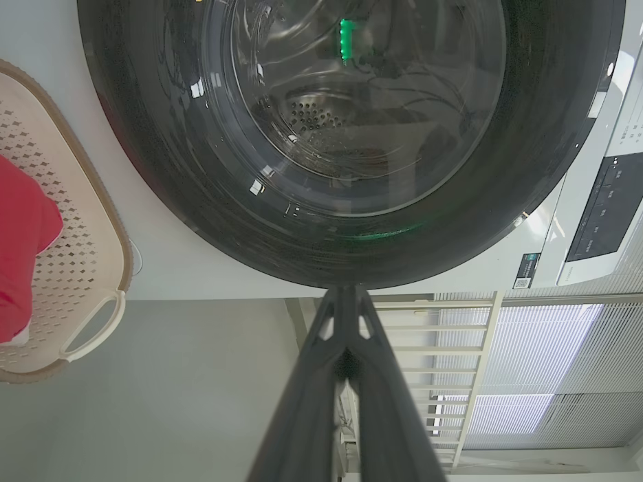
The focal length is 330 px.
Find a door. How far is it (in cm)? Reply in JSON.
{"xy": [345, 227], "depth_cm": 40.9}
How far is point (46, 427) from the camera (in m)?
0.446
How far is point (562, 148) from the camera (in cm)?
31.9
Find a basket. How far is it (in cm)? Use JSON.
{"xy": [112, 227], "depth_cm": 43.5}
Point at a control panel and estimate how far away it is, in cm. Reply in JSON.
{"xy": [613, 207], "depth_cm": 41.6}
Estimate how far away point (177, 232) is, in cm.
45.6
